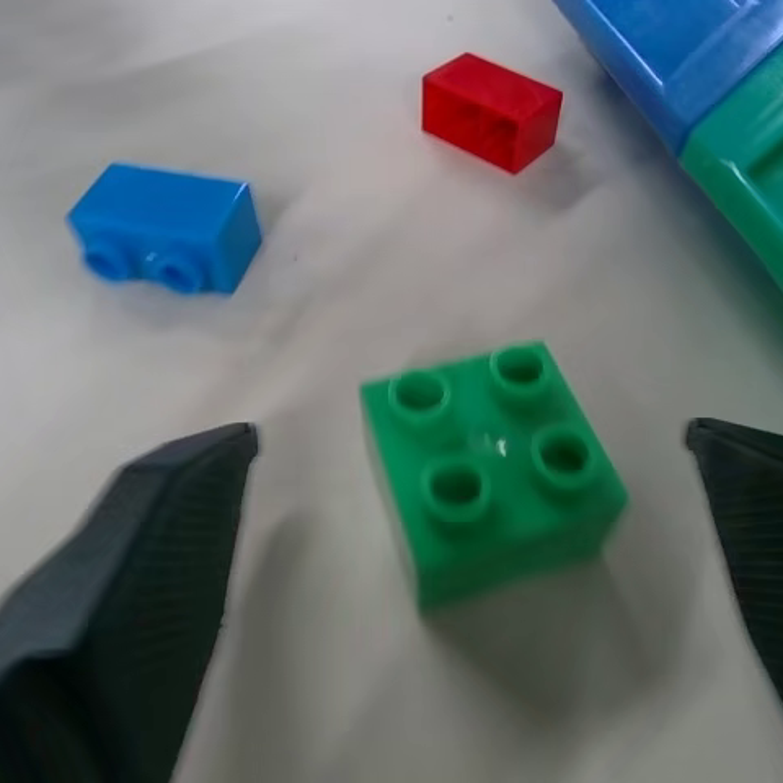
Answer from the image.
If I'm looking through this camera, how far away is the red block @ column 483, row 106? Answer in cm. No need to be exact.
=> 17
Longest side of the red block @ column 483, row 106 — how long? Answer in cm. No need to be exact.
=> 4
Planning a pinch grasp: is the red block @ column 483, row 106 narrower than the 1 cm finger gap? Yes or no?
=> no
